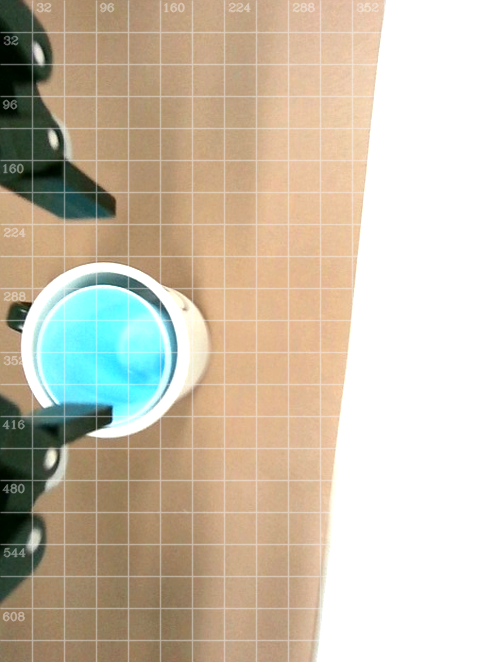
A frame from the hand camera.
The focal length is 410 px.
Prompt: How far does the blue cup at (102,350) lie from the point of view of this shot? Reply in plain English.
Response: It's 0.27 metres away.

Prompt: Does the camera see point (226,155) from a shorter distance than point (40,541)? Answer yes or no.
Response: No.

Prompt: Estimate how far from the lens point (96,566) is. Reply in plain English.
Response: Maybe 0.30 metres.

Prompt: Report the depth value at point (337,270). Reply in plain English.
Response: Estimated at 0.28 metres.

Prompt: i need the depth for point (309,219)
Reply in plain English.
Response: That's 0.29 metres.

